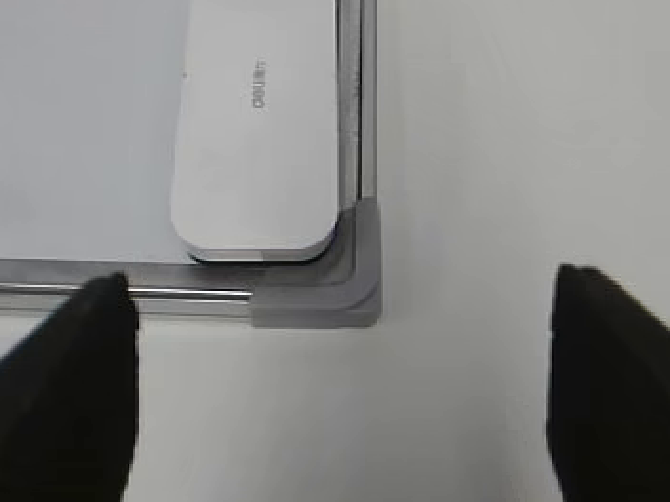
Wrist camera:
Please report the distance between the lens and the spot at (x=111, y=470). Measure in millimetres.
roughly 112 millimetres
Work out which of the spot at (x=596, y=487) and the spot at (x=349, y=280) is closer to the camera.
the spot at (x=596, y=487)
How far from the camera would you say the spot at (x=651, y=288) is? Measure in millimetres.
roughly 360 millimetres
In this photo, does the spot at (x=117, y=215) lie less than 700 millimetres from the point the shot was taken from? Answer yes or no.
yes
The spot at (x=117, y=215) to the spot at (x=596, y=487), how far? Measure in millimetres.
roughly 280 millimetres
distance from camera to the spot at (x=84, y=269)? Measure in millimetres.
roughly 347 millimetres
Can you tell how far the spot at (x=153, y=75) is from the camera? Measure in millimetres.
roughly 395 millimetres
What distance is there between the spot at (x=651, y=288) and the spot at (x=153, y=75)? Measure in millimetres.
roughly 221 millimetres
